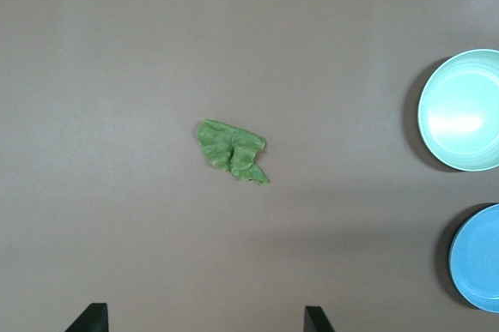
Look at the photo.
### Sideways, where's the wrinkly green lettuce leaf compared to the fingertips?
right by 13 mm

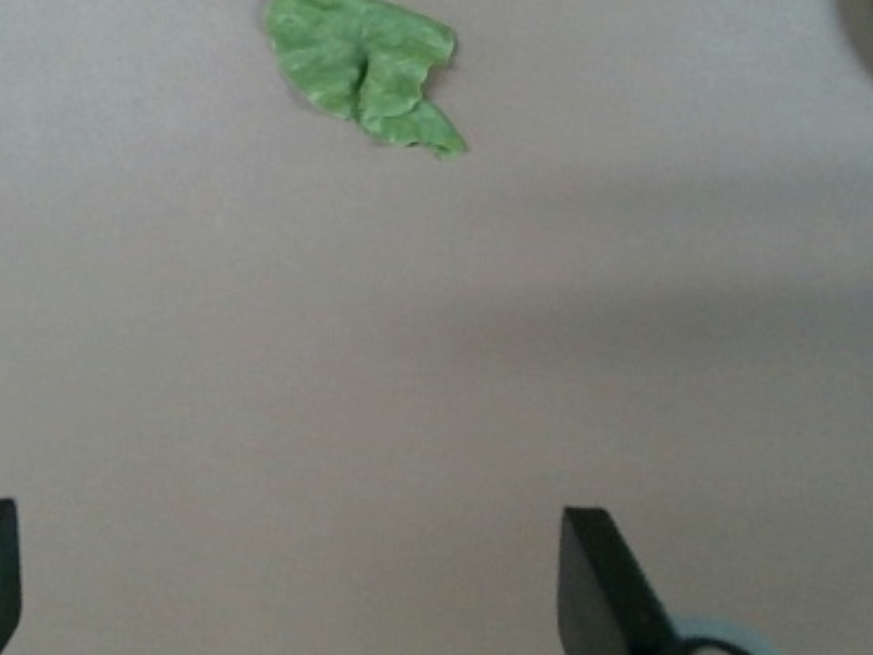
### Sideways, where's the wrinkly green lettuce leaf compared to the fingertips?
right by 16 mm

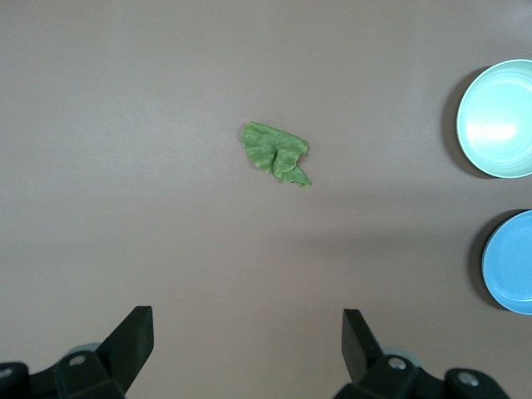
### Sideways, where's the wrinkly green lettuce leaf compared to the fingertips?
right by 16 mm

